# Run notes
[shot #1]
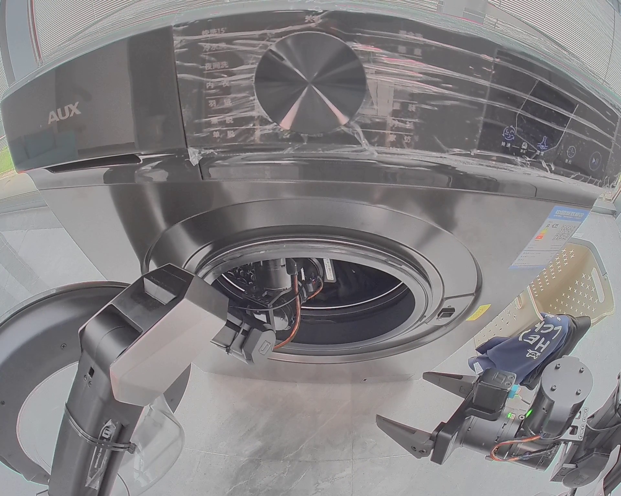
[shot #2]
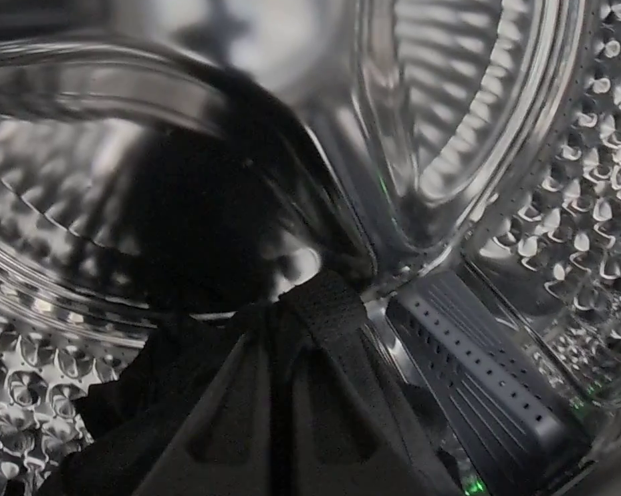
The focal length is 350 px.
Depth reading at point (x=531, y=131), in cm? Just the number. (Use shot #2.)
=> 23.4
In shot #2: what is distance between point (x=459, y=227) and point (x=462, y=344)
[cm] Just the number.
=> 9.9
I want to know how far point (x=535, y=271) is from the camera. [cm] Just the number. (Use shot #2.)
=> 24.6
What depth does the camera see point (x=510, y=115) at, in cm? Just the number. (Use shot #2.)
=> 23.3
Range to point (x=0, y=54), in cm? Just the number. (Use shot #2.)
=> 10.2
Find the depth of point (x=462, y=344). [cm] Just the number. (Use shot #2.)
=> 22.5
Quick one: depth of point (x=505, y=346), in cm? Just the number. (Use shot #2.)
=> 21.5
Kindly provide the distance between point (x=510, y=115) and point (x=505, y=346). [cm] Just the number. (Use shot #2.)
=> 16.4
